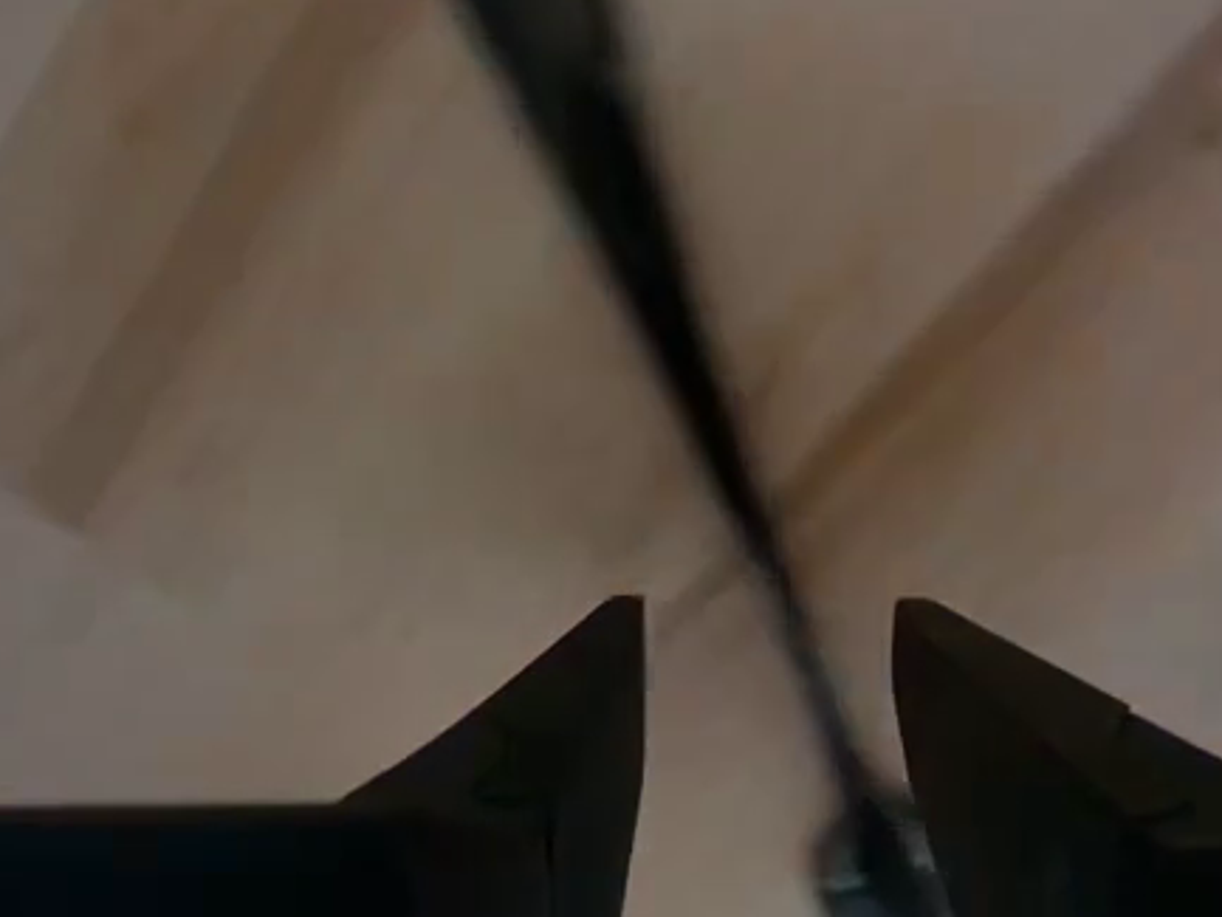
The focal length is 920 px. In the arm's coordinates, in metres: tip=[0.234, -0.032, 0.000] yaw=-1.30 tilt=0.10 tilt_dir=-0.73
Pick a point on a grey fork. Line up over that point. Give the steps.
Grey fork: pixel (698, 410)
Where the gripper would land: (769, 586)
Error right in the image ≈ -0.010 m
Error up in the image ≈ 0.025 m
Image right, in the arm's axes = (cos(yaw), sin(yaw)) = (cos(-1.30), sin(-1.30)) = (0.267, -0.964)
Image up, in the arm's axes = (-sin(yaw), cos(yaw)) = (0.964, 0.267)
Move = error right * image right + error up * image up = -0.010 * (0.267, -0.964) + 0.025 * (0.964, 0.267) = (0.021, 0.016) m
Target = tip + move = (0.234, -0.032) + (0.021, 0.016) = (0.255, -0.016) m
Length of the move = sqrt(0.021^2 + 0.016^2) = 0.026 m
Already lined up (within 0.02 m)? 0.026 >= 0.02, so no
